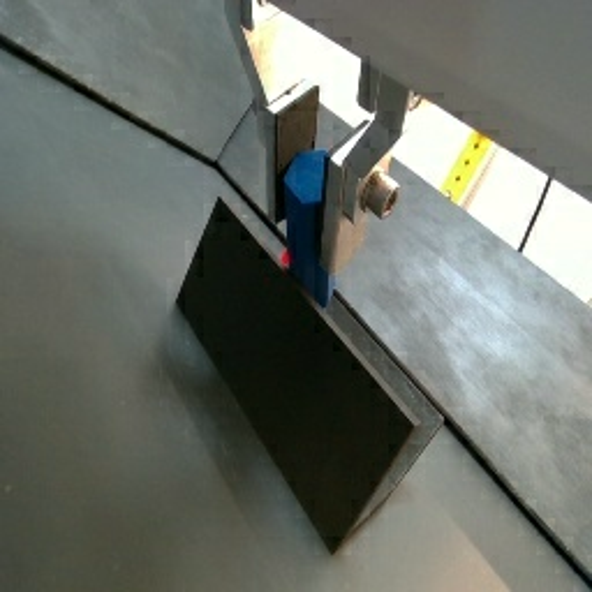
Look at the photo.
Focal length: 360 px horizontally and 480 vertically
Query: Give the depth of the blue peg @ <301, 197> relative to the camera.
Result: Relative to the camera, the blue peg @ <301, 197> sits at a depth of 5.3 inches.
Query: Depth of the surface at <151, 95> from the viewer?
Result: The z-distance from the camera to the surface at <151, 95> is 16.7 inches.
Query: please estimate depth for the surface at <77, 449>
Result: In this image, the depth of the surface at <77, 449> is roughly 4.0 inches.
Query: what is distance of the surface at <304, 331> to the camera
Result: The surface at <304, 331> appears at a camera distance of 5.7 inches.
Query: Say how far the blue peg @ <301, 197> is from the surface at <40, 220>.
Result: The segment joining the blue peg @ <301, 197> and the surface at <40, 220> has a length of 4.9 inches.
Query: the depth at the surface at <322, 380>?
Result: The surface at <322, 380> sits 5.5 inches from the camera.
